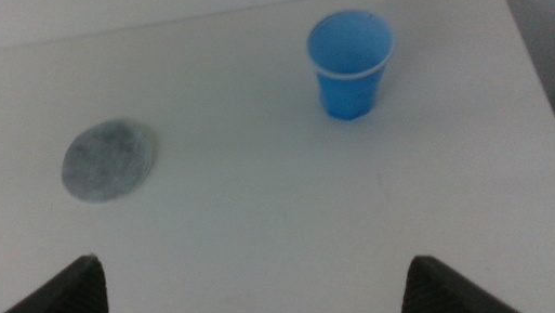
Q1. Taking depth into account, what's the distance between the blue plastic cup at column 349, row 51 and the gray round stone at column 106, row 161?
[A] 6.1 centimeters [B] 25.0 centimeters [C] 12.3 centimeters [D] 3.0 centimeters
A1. B

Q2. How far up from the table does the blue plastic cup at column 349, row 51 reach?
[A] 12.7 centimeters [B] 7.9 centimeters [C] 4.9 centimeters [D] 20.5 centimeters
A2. B

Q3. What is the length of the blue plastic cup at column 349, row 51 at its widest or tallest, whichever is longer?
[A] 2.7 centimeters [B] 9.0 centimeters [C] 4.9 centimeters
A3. B

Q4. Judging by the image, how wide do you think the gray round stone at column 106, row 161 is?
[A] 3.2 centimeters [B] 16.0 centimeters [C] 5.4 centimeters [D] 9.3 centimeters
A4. D

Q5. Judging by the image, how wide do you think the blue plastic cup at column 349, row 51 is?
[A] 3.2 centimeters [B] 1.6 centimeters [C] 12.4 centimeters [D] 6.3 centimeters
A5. D

